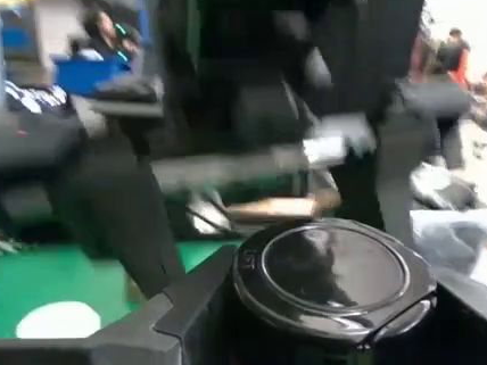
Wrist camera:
**Can you tell how far the dark lid at (330,278) is from the camera?
(A) 4 cm
(B) 8 cm**
(B)

